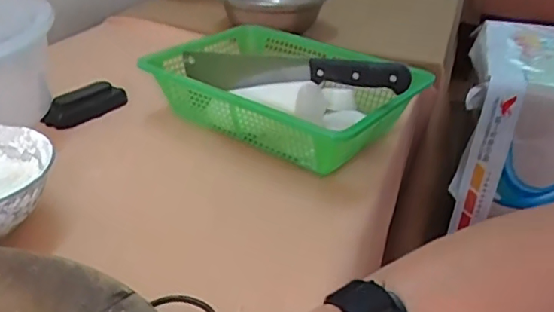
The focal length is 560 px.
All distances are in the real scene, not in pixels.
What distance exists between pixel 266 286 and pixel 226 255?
0.191 ft

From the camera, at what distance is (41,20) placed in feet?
2.079

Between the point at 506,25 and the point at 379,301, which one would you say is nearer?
the point at 379,301

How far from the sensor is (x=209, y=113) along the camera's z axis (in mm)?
676

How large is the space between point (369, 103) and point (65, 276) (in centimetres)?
47.0

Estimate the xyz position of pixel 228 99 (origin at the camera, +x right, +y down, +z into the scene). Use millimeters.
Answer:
(-53, -62, 615)

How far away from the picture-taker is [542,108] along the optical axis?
2.369 feet

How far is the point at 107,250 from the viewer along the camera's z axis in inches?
23.94

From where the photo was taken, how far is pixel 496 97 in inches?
28.82

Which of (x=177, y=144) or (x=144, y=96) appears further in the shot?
(x=144, y=96)

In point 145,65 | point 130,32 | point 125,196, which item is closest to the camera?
point 125,196

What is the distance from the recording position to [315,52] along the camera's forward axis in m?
0.772

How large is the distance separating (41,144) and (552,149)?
0.622m

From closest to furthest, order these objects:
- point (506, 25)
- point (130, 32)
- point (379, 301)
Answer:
point (379, 301) < point (506, 25) < point (130, 32)

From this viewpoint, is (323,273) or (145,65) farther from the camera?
(145,65)

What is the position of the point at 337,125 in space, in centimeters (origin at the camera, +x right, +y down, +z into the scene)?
(7.5, -3.8, 69.0)

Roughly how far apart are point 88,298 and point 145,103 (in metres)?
0.735

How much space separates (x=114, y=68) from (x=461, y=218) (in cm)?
70.5

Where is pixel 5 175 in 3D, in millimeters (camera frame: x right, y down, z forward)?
(-251, 18, 518)

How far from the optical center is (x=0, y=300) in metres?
0.371

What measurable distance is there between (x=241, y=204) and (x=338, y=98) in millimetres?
239

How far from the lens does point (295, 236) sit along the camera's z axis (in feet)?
1.909

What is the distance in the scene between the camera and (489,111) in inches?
29.39
